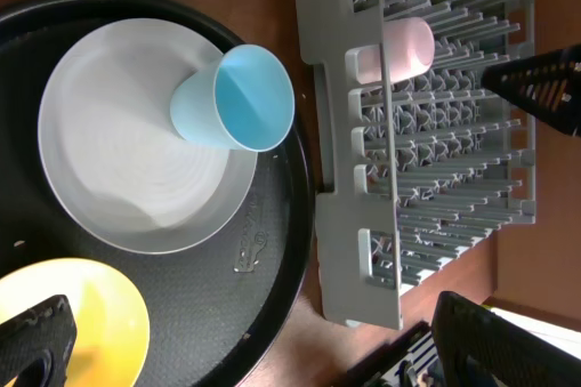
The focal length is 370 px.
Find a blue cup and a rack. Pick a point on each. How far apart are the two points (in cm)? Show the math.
Blue cup: pixel (231, 105), depth ≈ 33.5 cm
Rack: pixel (421, 158), depth ≈ 58.2 cm
Gap in the image plane ≈ 28.5 cm
Depth gap = 58.2 − 33.5 = 24.7 cm
Straight-line distance = √(gap in the image plane² + depth gap²) = √(28.5² + 24.7²) = 37.7 cm
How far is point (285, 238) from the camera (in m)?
0.416
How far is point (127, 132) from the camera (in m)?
0.299
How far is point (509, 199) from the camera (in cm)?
69.1
